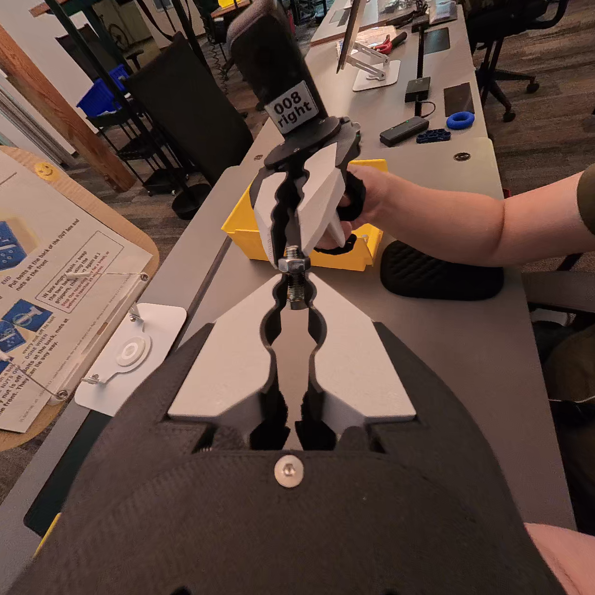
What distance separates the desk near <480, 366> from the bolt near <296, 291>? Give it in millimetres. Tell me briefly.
Taking depth into account, the desk near <480, 366> and the bolt near <296, 291> are 338 mm apart.

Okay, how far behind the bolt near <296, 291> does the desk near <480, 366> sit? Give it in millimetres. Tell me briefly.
The difference in camera distance, the desk near <480, 366> minus the bolt near <296, 291>, is 200 mm.

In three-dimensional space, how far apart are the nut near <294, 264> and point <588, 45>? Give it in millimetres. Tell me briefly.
The nut near <294, 264> and point <588, 45> are 3402 mm apart.

